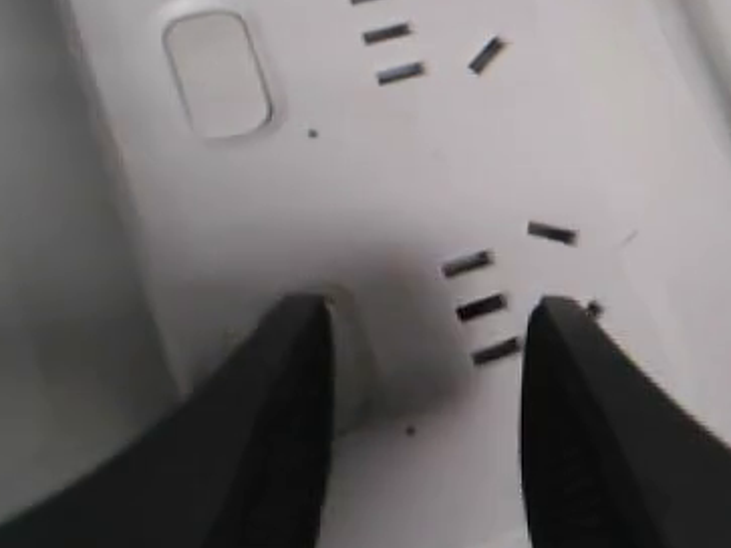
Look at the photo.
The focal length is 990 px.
If the arm carries something sideways from the switches to the strip, which direction does it move across the picture, right or left?
Answer:
Right.
Taking horizontal pixel position as a number rising toward the right, does the strip score higher than the switches?
Answer:
Yes.
